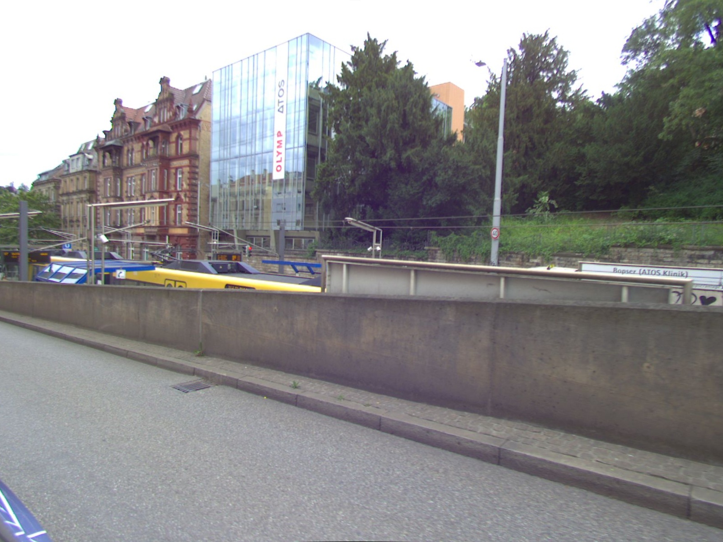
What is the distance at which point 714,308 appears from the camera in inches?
119

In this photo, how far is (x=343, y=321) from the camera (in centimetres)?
524

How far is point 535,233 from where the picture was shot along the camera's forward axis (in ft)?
76.8

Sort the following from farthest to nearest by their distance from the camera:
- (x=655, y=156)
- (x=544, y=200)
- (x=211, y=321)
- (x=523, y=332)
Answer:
(x=544, y=200)
(x=655, y=156)
(x=211, y=321)
(x=523, y=332)

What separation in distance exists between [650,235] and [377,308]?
20.0 metres

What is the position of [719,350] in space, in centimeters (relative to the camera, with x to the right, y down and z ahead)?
(239, 52, 303)

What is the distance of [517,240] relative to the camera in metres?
24.7

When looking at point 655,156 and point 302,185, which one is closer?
point 655,156

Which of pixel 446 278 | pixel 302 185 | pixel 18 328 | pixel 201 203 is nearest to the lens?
pixel 446 278

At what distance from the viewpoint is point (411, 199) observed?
27.9 m

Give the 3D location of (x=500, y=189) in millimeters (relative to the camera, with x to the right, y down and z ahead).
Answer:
(7416, -4231, 24084)

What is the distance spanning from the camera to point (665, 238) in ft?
64.5

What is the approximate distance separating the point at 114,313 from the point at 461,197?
20496 millimetres

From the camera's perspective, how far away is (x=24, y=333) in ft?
38.0

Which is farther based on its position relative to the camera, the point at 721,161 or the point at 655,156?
the point at 721,161

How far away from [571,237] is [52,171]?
83931mm

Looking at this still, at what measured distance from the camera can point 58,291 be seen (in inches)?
474

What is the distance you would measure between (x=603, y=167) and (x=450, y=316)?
84.3ft

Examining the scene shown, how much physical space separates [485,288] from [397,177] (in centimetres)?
2398

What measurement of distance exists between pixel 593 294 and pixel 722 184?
26.9m

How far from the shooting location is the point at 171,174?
159ft

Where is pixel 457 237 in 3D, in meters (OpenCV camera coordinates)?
(5.60, -1.90, 26.13)

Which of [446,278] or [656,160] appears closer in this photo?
[446,278]
